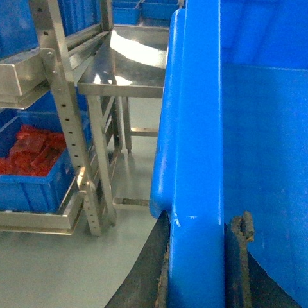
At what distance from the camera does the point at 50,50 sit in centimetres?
65.0

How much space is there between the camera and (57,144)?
3.715 ft

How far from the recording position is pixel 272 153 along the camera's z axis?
10.06 inches

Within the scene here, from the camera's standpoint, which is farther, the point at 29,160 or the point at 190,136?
the point at 29,160

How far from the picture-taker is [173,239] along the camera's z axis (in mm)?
72

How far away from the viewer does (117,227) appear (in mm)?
1198

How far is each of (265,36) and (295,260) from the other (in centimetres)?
22.1

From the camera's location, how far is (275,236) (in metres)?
0.221

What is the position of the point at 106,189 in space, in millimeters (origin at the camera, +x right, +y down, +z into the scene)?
(-193, 143, 1060)

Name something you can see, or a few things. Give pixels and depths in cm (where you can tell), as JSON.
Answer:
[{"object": "steel table", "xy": [126, 64]}, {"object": "steel shelf rack", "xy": [75, 128], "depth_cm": 81.6}]

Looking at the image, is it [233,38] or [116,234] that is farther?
[116,234]

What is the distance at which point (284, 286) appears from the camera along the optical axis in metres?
0.201

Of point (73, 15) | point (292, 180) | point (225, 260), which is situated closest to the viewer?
point (225, 260)

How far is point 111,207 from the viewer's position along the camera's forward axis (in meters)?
1.126

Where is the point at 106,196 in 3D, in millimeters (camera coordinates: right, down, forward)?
(-198, 178, 1084)

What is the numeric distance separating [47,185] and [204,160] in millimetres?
875

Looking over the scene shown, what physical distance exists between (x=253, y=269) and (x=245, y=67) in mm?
280

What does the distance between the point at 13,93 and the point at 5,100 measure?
0.030m
